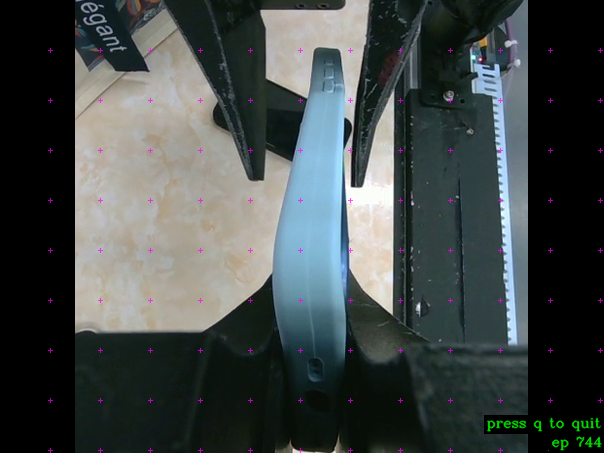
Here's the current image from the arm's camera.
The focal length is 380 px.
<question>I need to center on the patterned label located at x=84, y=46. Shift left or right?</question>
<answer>left</answer>
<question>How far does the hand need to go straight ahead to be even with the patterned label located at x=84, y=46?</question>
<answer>~27 cm</answer>
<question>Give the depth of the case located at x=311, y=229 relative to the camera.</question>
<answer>~7 cm</answer>
